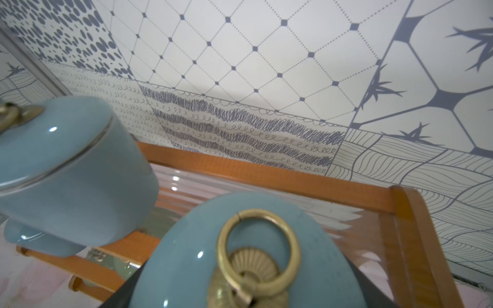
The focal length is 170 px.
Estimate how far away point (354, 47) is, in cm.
17.6
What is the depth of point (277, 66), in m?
0.222
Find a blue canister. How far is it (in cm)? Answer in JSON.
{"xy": [79, 186], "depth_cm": 10.1}
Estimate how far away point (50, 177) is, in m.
0.089
